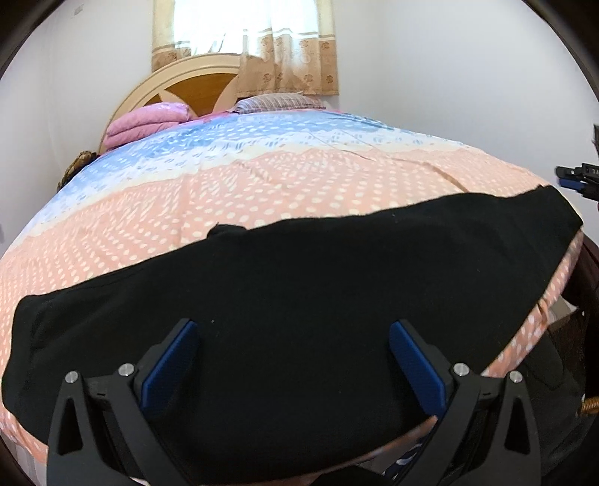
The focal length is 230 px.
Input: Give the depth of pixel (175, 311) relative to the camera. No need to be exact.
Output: Somewhere near 13cm.
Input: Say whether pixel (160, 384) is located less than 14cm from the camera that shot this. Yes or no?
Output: Yes.
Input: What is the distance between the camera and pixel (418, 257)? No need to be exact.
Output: Its depth is about 14cm.
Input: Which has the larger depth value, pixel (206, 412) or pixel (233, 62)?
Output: Pixel (233, 62), it's more distant.
